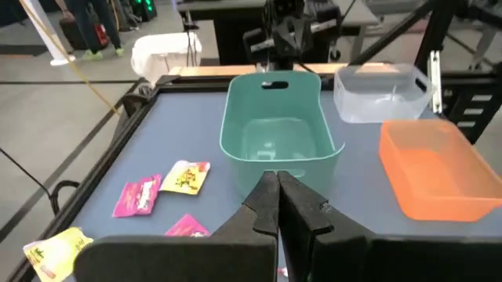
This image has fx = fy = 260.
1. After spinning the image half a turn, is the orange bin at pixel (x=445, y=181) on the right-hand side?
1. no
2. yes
1. no
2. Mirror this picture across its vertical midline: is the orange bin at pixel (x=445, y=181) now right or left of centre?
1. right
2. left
2. left
